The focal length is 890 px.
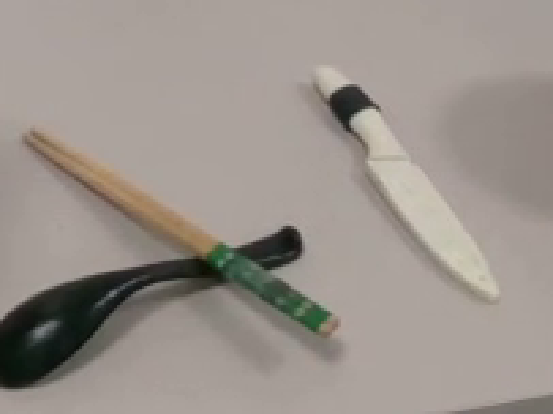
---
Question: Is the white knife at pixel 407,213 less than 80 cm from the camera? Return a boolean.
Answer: true

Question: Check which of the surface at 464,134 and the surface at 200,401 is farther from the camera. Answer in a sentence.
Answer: For the surface at 464,134 versus the surface at 200,401, the deeper object is the surface at 464,134.

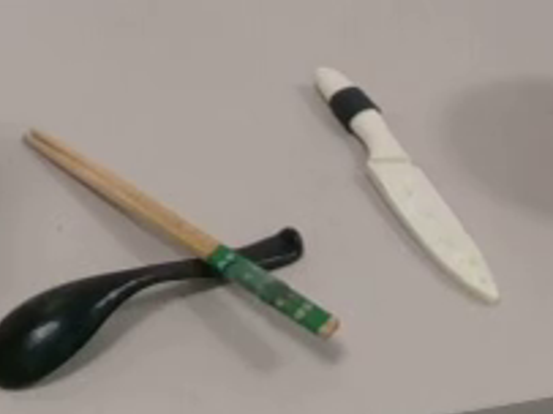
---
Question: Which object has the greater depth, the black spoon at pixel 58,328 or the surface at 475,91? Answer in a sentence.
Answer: Of the black spoon at pixel 58,328 and the surface at 475,91, the one farther from the camera is the surface at 475,91.

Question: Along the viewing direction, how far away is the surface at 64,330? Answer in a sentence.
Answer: Seen from the camera, the surface at 64,330 lies at a depth of 37.1 cm.

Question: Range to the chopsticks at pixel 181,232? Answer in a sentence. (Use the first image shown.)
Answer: In camera coordinates, the chopsticks at pixel 181,232 have a depth of 43.2 cm.

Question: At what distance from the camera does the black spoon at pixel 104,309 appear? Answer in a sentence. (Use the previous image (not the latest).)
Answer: The distance between the lens and the black spoon at pixel 104,309 is 38.2 cm.

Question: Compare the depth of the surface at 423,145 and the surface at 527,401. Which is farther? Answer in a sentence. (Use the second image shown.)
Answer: In terms of distance to the camera, between the surface at 423,145 and the surface at 527,401 the larger belongs to the surface at 423,145.

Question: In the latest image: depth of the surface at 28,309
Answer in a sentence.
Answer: Seen from the camera, the surface at 28,309 lies at a depth of 37.5 cm.

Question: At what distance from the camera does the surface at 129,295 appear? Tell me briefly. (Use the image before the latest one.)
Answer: The depth of the surface at 129,295 is 39.0 cm.

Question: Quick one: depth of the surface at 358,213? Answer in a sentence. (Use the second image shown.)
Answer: The surface at 358,213 has a depth from the camera of 47.7 cm.

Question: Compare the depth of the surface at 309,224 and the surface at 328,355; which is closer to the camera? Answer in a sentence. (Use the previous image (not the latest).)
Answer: Of the surface at 309,224 and the surface at 328,355, the shallower in depth is the surface at 328,355.

